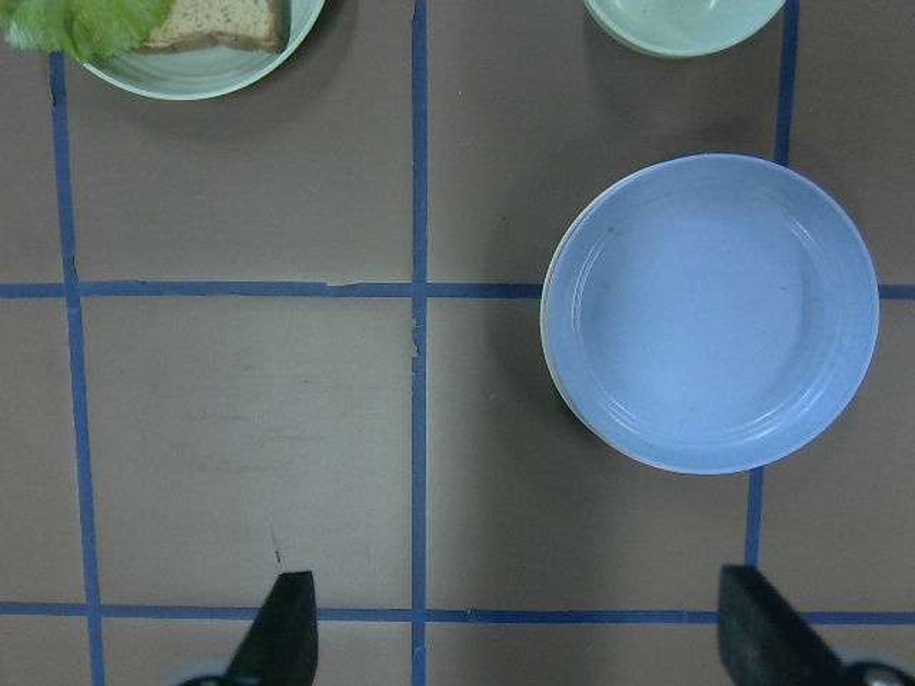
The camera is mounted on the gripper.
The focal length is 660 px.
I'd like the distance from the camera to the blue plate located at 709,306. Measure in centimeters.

45.1 centimeters

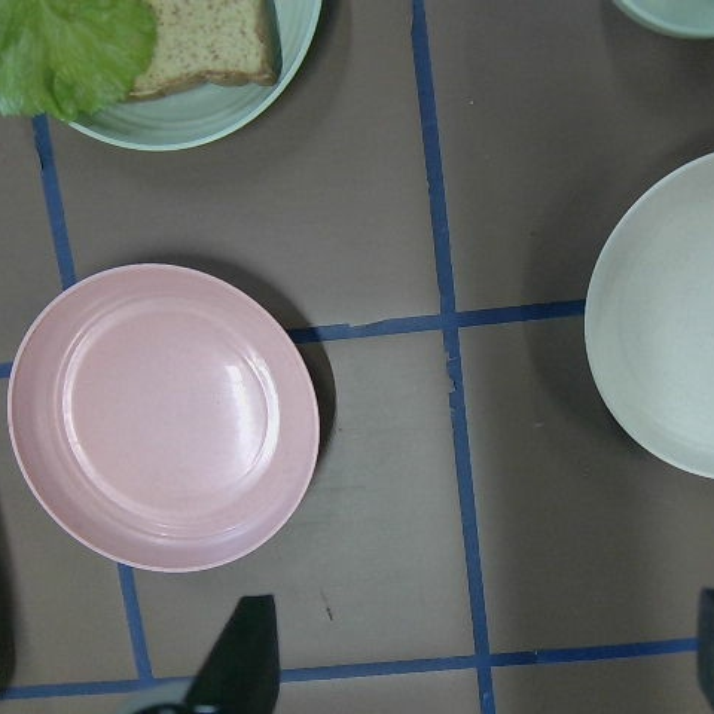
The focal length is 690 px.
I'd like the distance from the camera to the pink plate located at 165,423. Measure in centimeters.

46.3 centimeters

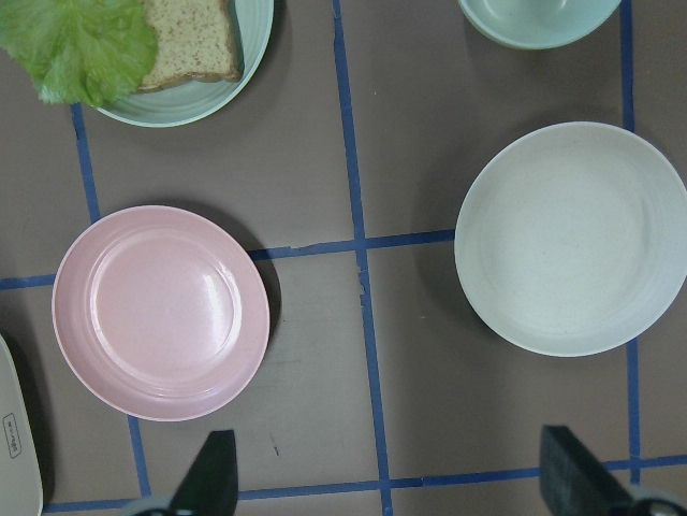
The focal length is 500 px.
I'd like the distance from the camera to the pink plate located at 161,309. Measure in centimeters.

47.6 centimeters

